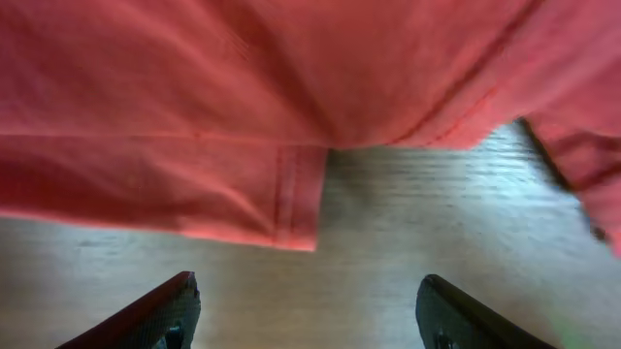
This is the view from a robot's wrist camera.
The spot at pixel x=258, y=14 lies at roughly 8.3 cm from the camera.
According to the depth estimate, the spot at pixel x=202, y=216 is 11.2 cm from the camera.
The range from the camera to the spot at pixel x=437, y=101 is 9.1 cm.
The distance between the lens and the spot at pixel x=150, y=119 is 9.7 cm.
